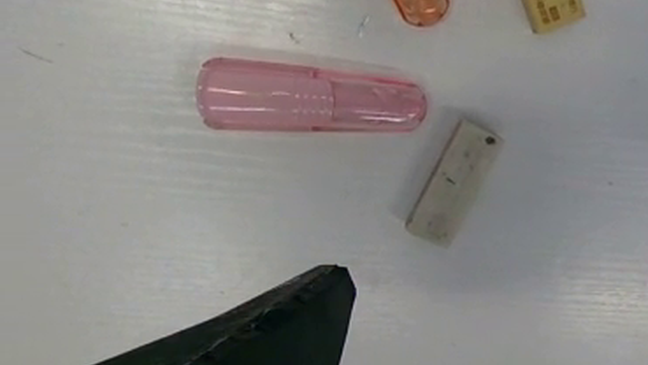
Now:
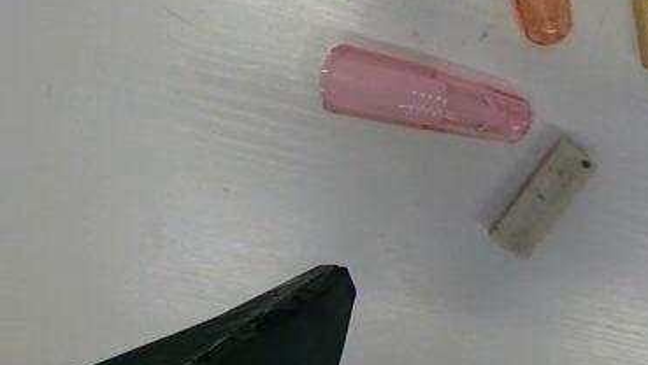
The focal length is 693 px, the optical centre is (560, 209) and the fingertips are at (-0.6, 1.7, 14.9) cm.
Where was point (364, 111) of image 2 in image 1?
[249, 122]
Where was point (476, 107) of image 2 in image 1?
[366, 101]
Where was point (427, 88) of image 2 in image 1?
[310, 89]
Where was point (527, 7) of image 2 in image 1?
out of view
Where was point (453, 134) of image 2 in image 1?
[347, 131]
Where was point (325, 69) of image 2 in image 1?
[201, 85]
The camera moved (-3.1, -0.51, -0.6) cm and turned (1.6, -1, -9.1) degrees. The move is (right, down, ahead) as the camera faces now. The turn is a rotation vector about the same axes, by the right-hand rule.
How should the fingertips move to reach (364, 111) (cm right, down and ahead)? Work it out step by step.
Match in image 1: (249, 122)
Lens distortion: small
With the camera's turn undone = (249, 122) rotated by (-1.6, 1, 9.1) degrees = (280, 96)
Parallax in x = 280 − 364 = -84 px
Pixels from centre = 280 − 560 = -280 px
Depth = (focal length × move right − pixels from centre × move ahead) / parallax = (693 × (-3.1) − (-280) × (-0.6)) / (-84) = (-2148.3 − 168) / (-84) = -2316.3 / (-84) = 27.6 cm
Right of the camera = (x − centre x) × depth / focal length = (364 − 560) × 27.6 / 693 = -7.8 cm
Down from the camera = (y − centre y) × depth / focal length = (111 − 209) × 27.6 / 693 = -3.9 cm
Offset = (right, down, depth) − fingertips = (-7.8, -3.9, 27.6) − (-0.6, 1.7, 14.9) = (-7.2, -5.6, 12.7) cm
Would the fingertips close on that exact spot? no
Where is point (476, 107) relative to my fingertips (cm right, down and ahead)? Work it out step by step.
Match in image 1: (366, 101)
Lens distortion: small
With the camera's turn undone = (366, 101) rotated by (-1.6, 1, 9.1) degrees = (398, 93)
Parallax in x = 398 − 476 = -78 px
Pixels from centre = 398 − 560 = -162 px
Depth = (focal length × move right − pixels from centre × move ahead) / parallax = (693 × (-3.1) − (-162) × (-0.6)) / (-78) = (-2148.3 − 97.2) / (-78) = -2245.5 / (-78) = 28.8 cm
Right of the camera = (x − centre x) × depth / focal length = (476 − 560) × 28.8 / 693 = -3.5 cm
Down from the camera = (y − centre y) × depth / focal length = (107 − 209) × 28.8 / 693 = -4.2 cm
Offset = (right, down, depth) − fingertips = (-3.5, -4.2, 28.8) − (-0.6, 1.7, 14.9) = (-2.9, -5.9, 13.9) cm
Would the fingertips close on that exact spot? no
